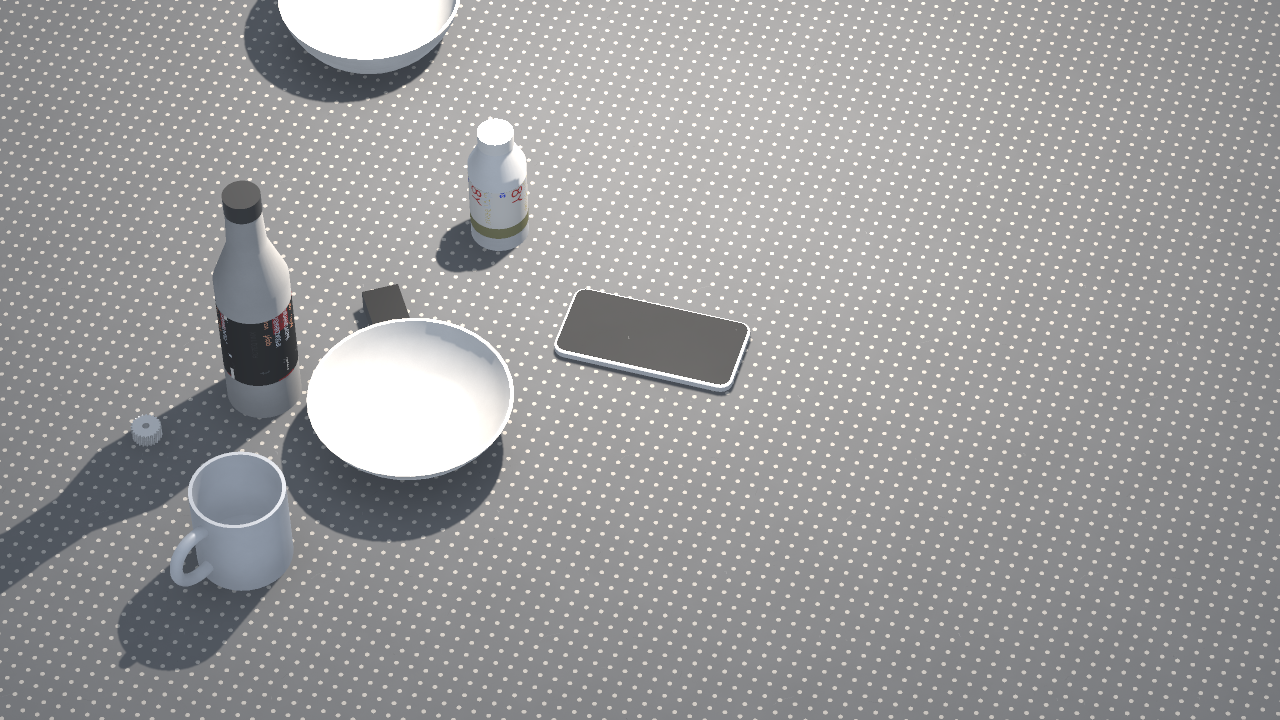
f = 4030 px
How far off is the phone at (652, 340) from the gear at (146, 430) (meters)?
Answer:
about 0.42m
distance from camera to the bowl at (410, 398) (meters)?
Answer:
about 3.24m
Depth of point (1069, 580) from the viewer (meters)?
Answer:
about 3.12m
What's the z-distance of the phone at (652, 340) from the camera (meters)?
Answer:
about 3.28m
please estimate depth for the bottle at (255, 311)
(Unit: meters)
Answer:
about 3.14m
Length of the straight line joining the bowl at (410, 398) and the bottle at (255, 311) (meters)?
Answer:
about 0.17m
